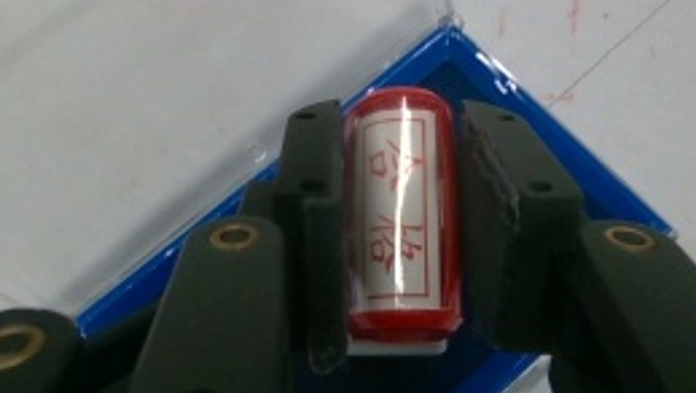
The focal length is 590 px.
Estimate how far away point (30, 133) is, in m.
0.18
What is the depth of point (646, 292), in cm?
6.9
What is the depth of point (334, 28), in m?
0.19
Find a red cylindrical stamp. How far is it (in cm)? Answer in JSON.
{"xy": [396, 125], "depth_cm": 10.7}
